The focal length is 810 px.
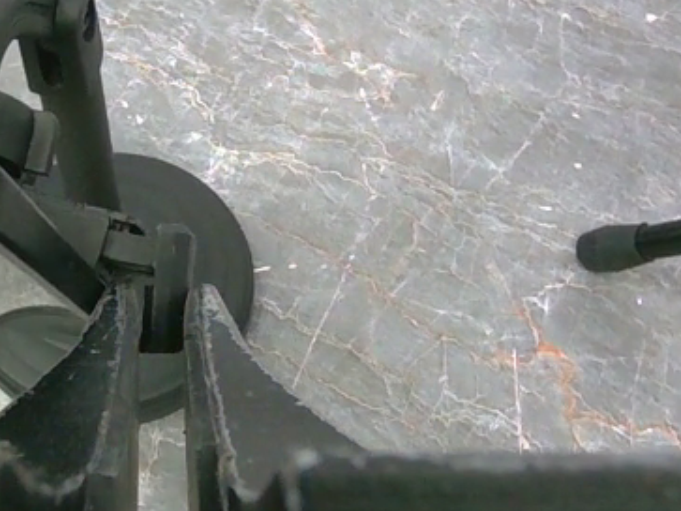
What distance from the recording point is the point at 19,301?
13.1 centimetres

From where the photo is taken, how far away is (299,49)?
0.38 meters

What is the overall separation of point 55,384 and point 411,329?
24.7 cm

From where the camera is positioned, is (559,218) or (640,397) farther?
(559,218)

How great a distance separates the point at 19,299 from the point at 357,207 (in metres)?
0.23

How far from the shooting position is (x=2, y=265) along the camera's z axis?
0.359 feet

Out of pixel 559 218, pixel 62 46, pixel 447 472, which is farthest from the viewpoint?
pixel 559 218

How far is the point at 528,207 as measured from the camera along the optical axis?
1.193 ft

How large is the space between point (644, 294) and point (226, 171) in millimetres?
176

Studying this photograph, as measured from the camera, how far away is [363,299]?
33.3 cm

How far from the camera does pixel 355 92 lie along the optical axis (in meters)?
0.37

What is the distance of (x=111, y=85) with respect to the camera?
0.35m

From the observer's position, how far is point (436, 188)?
1.181ft

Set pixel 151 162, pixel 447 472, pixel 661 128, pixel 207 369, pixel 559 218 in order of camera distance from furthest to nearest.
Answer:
1. pixel 661 128
2. pixel 559 218
3. pixel 151 162
4. pixel 207 369
5. pixel 447 472

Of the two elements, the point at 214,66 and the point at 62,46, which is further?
the point at 214,66

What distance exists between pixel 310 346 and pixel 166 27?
0.546ft

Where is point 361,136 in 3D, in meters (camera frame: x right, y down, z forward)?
(0.008, -0.053, 0.364)

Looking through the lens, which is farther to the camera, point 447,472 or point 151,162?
point 151,162

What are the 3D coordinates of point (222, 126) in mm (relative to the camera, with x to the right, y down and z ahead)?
(-53, -57, 354)

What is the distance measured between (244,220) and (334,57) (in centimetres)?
9.5

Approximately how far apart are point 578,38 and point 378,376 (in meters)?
0.20

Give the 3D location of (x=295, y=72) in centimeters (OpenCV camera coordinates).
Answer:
(-2.1, -8.4, 37.2)

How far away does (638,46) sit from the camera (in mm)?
410
